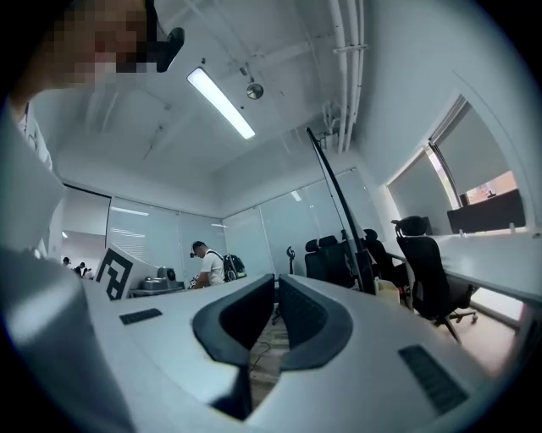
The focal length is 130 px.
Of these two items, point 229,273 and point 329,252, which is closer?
point 229,273

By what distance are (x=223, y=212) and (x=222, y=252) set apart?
1.040 meters

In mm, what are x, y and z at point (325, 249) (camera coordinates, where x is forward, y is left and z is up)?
(2133, -931, -651)

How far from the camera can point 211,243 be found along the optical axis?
269.5 centimetres

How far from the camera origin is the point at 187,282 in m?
1.910

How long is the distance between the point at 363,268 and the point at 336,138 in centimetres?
287.6

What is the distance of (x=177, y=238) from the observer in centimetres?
206.9

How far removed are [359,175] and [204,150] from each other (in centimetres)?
351.0

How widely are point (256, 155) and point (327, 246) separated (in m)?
2.762

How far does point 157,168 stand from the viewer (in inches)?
81.12

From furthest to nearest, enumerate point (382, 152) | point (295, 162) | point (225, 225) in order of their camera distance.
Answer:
point (225, 225) > point (295, 162) > point (382, 152)

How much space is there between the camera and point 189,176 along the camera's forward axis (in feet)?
8.954

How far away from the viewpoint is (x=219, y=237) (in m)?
2.973

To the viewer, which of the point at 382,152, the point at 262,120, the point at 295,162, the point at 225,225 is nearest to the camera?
the point at 382,152

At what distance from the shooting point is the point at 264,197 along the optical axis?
2.966 meters

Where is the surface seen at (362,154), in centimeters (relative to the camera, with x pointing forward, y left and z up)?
(234.4, -195.5, 128.4)

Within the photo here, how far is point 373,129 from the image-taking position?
1.578 meters

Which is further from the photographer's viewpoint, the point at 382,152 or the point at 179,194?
the point at 179,194

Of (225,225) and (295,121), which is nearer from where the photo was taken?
(295,121)

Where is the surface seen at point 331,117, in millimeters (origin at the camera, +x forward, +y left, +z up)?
(1913, -1071, 1740)

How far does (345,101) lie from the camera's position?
1.310m

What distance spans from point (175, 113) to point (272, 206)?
2.684 meters

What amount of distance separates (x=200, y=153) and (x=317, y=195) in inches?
113.64
